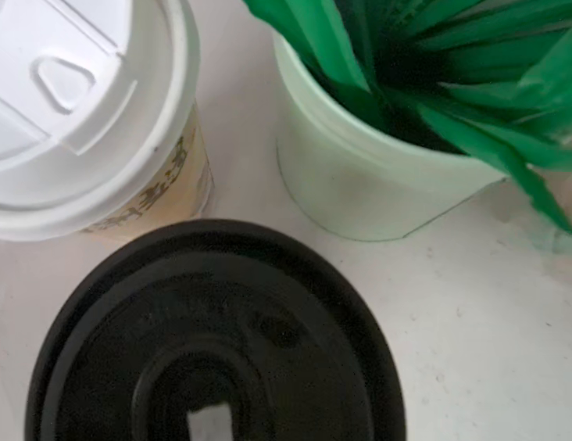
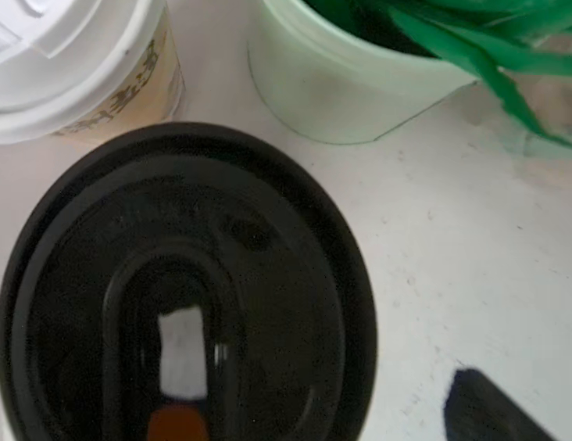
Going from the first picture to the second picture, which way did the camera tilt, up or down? down
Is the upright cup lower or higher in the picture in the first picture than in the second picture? lower
